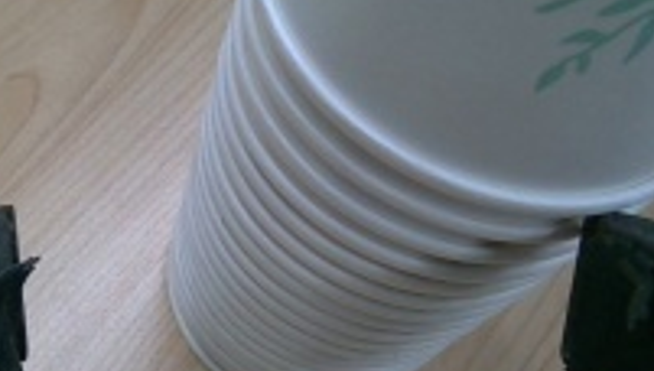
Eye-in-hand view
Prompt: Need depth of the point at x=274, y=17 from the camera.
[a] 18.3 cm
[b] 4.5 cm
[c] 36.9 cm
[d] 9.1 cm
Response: [d]

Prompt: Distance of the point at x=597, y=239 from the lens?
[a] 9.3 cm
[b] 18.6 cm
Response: [a]

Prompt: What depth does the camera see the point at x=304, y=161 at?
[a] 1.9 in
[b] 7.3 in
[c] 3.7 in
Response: [c]

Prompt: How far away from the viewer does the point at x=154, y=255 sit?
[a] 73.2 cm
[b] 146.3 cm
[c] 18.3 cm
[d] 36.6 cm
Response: [c]

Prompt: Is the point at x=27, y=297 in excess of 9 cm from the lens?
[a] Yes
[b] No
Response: [a]

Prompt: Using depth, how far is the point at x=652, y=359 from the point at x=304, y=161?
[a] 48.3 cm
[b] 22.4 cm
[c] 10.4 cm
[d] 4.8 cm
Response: [d]

